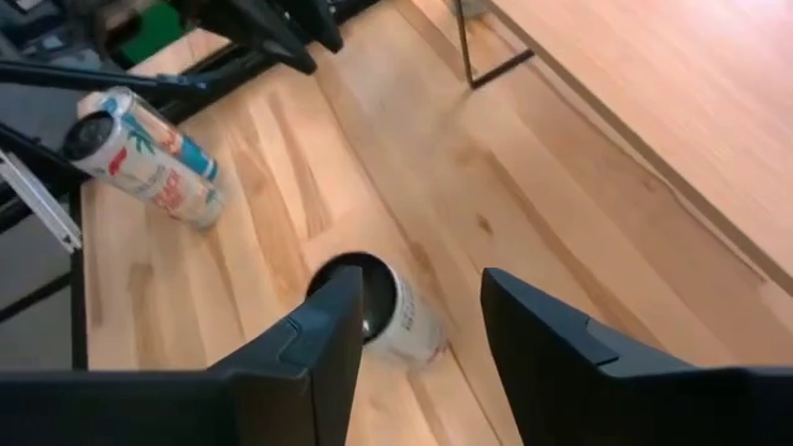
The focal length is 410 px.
camera to the dark lid at x=89, y=131 distance pls
(in millimeters)
=> 358 mm
How wide is the can at x=108, y=150, so I know how far to open the claw? (in millimeters)
=> 51 mm
What is the distance between the dark lid at x=89, y=131 and the can at x=108, y=150, measured point to point? (in millimeters)
=> 30 mm
What's the camera's distance to the can at x=108, y=150? (in millimeters)
=> 350 mm
